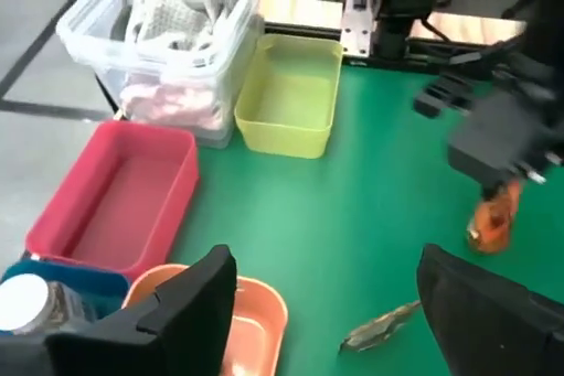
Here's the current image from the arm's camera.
If someone wants to set a spoon beside the white-capped jar on the same side as the gripper, which side, left or right, in the camera's view should they use?
=> Right.
I want to add a text label beside the white-capped jar on its side away from the gripper. Should it go to the right or left of the white-capped jar?
=> Left.
